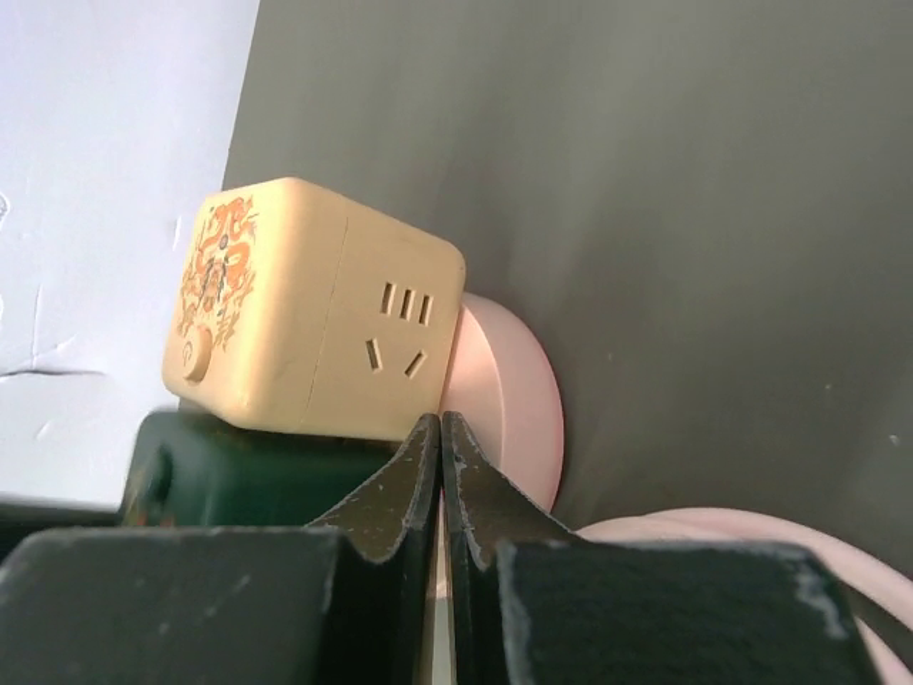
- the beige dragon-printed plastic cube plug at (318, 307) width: 0.07m
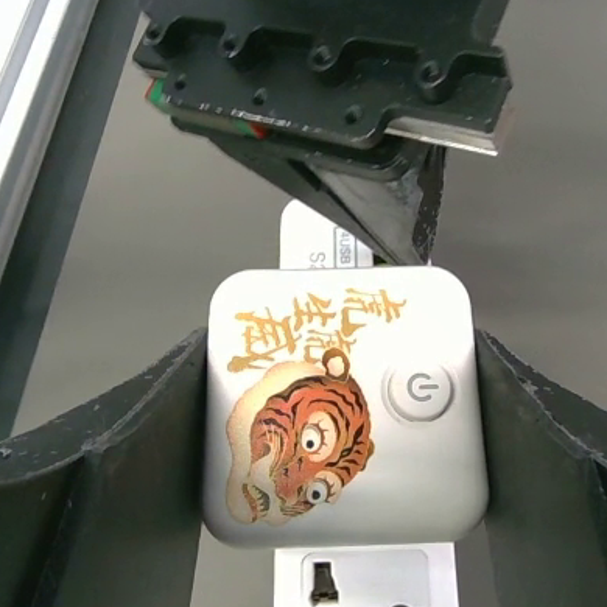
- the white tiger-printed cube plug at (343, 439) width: 0.05m
